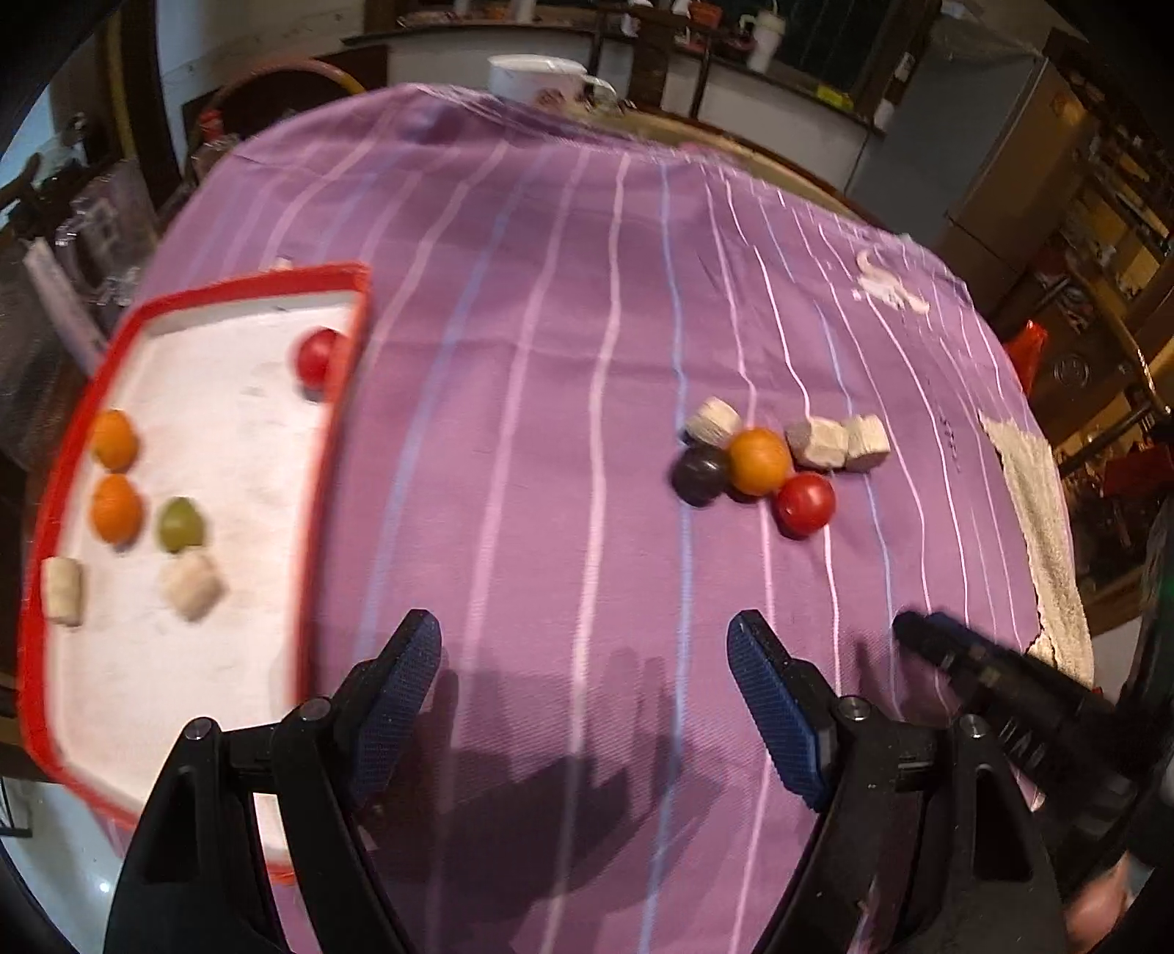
Q1. Let me know whether the dark round fruit seen at (698, 478) exceeds 6 cm in width. Yes or no?
A1. No.

Q2. Let me know the depth of the purple striped cloth.
A2. 26.3 cm.

Q3. what depth is the dark round fruit seen at (698, 478) at
A3. 20.0 cm.

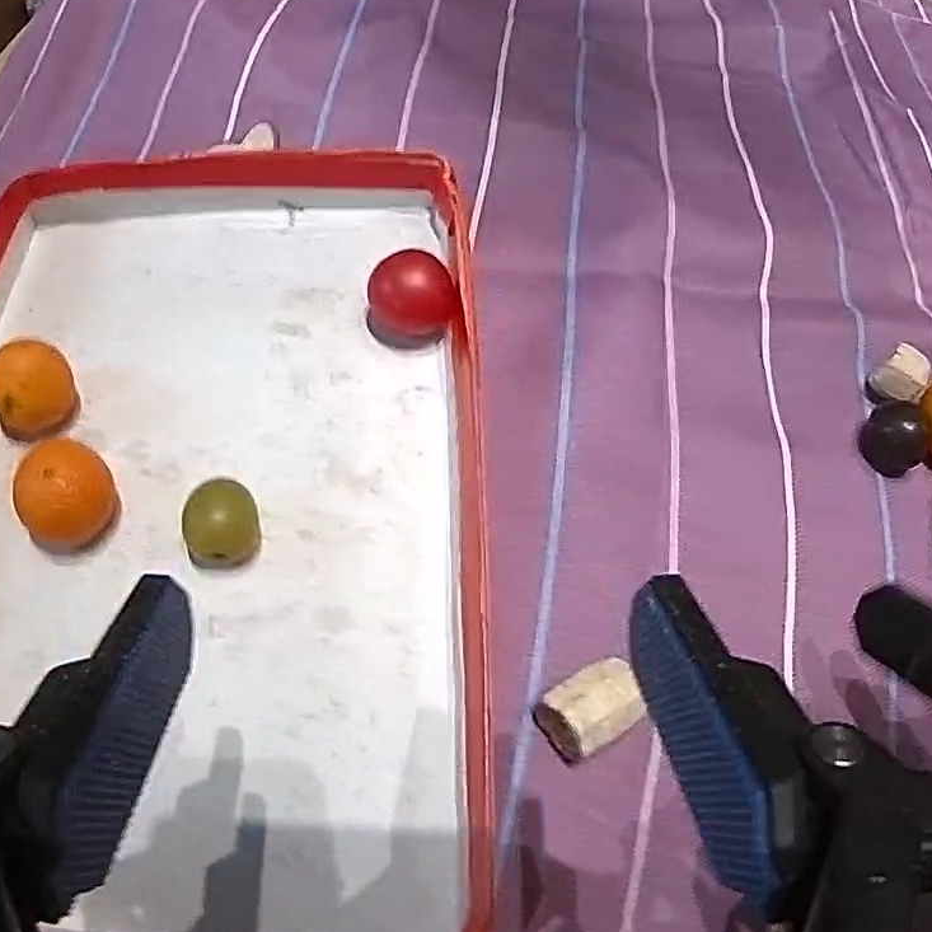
Q4. Let me know whether the red tomato seen at (412, 296) exceeds 5 cm in width. Yes or no?
A4. No.

Q5. Let me know the depth of the orange seen at (66, 497).
A5. 23.1 cm.

Q6. what depth is the green fruit at
A6. 23.3 cm.

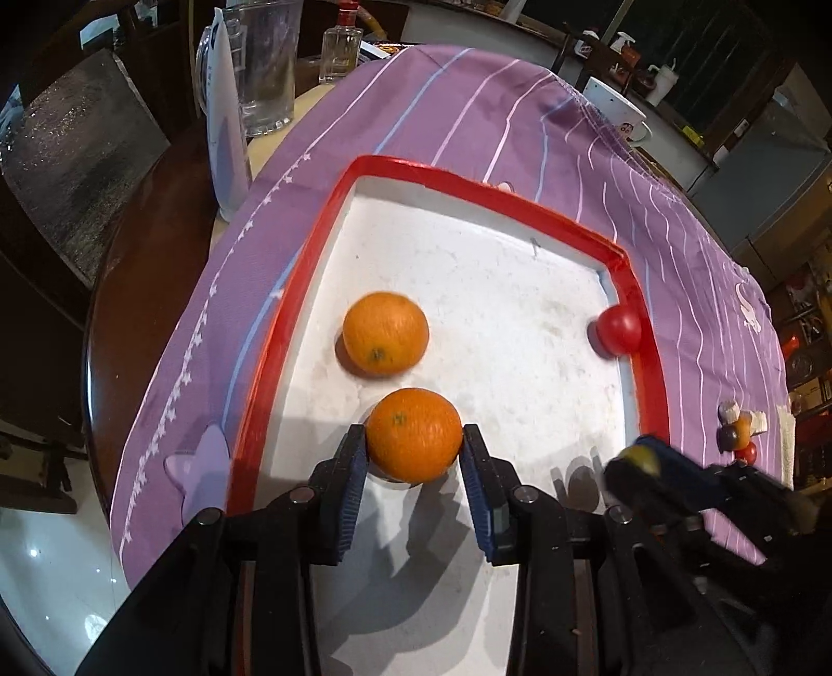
Q7. Let me know whether the orange seen at (414, 428) exceeds 6 cm in width. Yes or no?
A7. No.

Q8. Let me know the depth of the red tomato seen at (619, 325).
A8. 16.3 cm.

Q9. what depth is the white cup at
A9. 27.7 cm.

